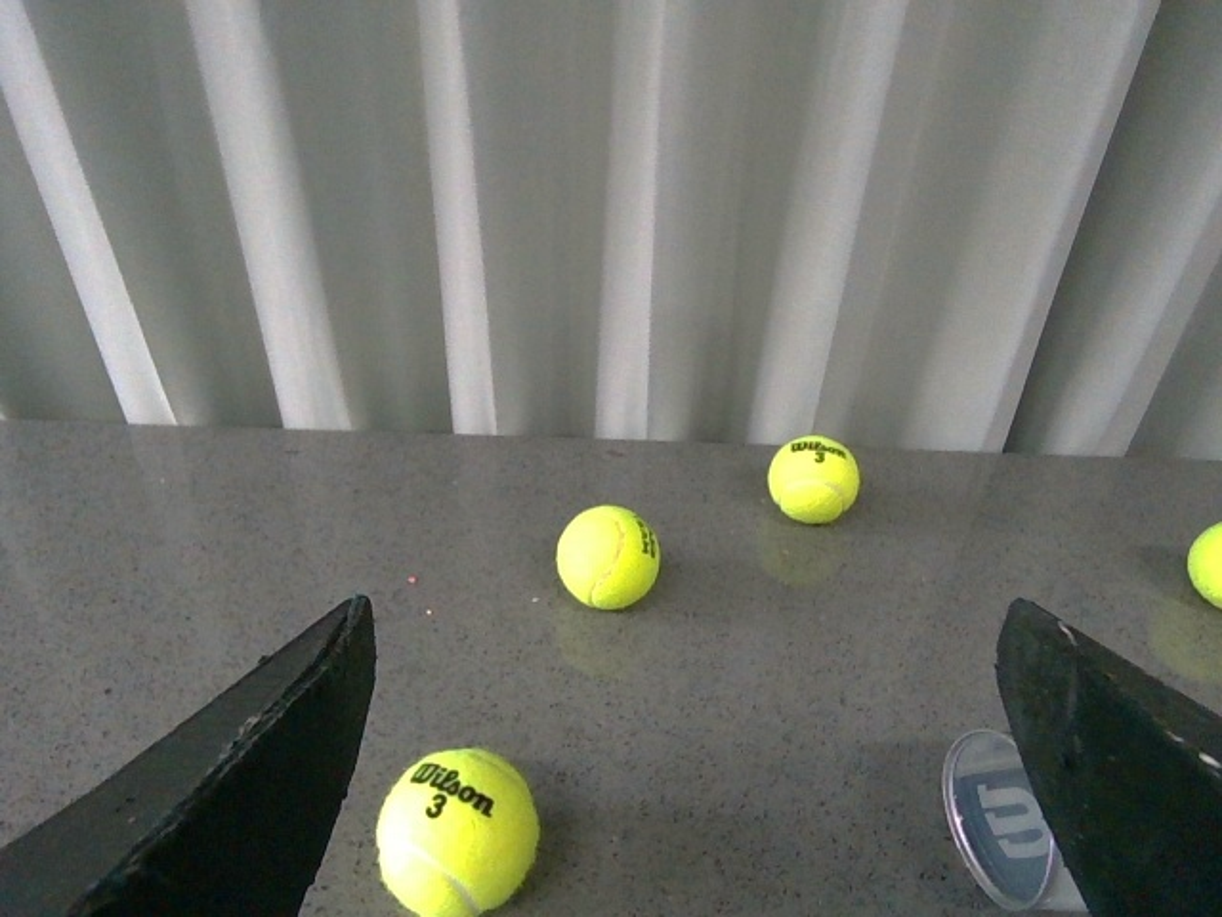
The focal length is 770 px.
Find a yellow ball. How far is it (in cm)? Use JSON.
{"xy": [461, 820], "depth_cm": 30.5}
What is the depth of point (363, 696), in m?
0.10
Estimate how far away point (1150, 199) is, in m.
0.61
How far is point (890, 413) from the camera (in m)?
0.72
